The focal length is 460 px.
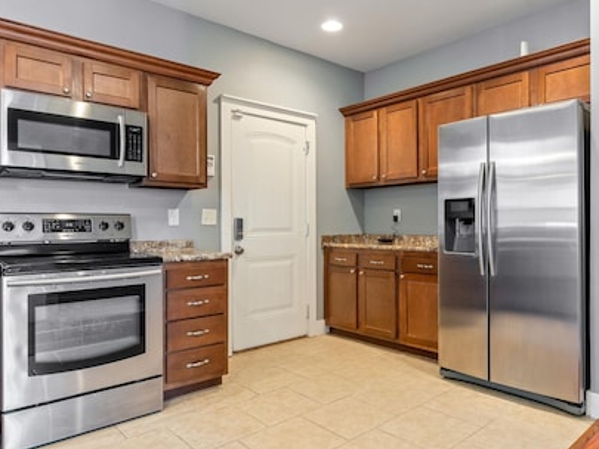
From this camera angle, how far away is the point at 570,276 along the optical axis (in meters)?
2.50

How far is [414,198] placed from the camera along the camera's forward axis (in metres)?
4.48

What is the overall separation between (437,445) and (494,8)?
319 cm

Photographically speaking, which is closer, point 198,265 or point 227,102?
point 198,265

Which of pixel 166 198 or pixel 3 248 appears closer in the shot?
pixel 3 248

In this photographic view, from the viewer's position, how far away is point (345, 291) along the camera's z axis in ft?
14.5

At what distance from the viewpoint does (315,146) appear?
182 inches

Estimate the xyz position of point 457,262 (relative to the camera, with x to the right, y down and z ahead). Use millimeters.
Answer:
(1083, 258, 3044)

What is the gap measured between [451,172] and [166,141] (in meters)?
1.99

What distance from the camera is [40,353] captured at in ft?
7.94

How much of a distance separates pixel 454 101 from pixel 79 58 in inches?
111

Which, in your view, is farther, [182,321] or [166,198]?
[166,198]

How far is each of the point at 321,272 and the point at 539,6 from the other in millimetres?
2960

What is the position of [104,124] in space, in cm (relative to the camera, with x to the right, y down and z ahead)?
(-121, -62, 297)

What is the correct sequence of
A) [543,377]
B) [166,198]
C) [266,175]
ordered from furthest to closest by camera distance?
1. [266,175]
2. [166,198]
3. [543,377]

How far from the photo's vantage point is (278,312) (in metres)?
4.30

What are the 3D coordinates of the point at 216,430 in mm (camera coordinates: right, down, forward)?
(-444, 1123, 2507)

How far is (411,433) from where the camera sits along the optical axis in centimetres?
238

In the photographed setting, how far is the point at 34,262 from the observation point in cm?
249

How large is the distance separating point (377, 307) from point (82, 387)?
2411 mm

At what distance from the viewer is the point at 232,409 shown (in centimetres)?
278

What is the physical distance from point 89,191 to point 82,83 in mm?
703

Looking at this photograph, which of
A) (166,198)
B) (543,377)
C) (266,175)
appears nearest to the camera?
(543,377)
